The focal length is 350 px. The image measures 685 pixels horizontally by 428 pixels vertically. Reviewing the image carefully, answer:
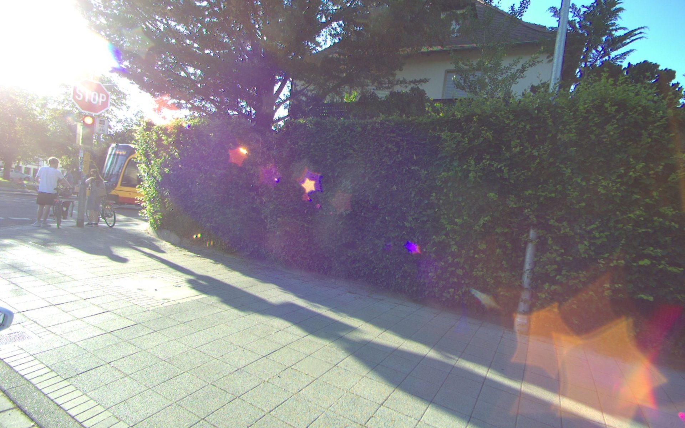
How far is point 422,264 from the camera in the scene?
18.2 ft

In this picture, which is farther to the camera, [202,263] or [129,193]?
[129,193]

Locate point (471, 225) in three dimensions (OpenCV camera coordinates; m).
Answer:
(1.85, 0.02, 5.10)

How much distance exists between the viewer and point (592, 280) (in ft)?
14.4

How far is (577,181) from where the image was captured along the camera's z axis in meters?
4.34

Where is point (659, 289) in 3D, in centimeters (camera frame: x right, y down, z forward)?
(365, 74, 407)

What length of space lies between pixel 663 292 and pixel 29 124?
35429 mm

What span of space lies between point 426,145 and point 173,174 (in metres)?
5.88

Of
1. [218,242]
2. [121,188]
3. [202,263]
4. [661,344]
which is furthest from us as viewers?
[121,188]

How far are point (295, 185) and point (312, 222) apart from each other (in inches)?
29.5

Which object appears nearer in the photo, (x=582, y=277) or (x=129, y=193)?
(x=582, y=277)

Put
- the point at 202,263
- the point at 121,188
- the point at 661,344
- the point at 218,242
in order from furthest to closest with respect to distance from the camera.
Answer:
the point at 121,188
the point at 218,242
the point at 202,263
the point at 661,344

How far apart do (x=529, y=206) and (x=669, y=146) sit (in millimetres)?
1555

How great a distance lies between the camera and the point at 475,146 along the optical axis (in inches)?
194

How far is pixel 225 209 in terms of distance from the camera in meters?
7.63

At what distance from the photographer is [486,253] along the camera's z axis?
5.09 metres

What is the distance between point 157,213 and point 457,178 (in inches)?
314

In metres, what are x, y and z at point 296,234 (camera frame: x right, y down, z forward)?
(-0.90, 0.20, 6.65)

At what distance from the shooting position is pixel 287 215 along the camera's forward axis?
668 cm

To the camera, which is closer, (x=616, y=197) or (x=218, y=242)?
(x=616, y=197)

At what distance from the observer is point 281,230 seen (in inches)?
269

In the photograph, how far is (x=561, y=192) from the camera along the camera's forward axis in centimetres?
457

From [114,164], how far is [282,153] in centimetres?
1559
